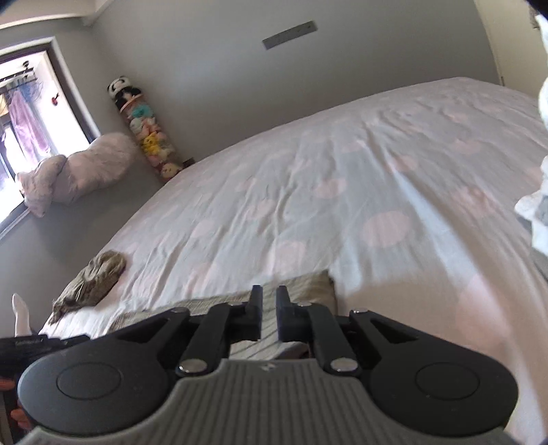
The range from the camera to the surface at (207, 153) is 7.1 feet.
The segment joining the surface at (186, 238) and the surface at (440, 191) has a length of 1.6 feet.
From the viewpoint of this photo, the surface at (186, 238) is 1.8 feet away.
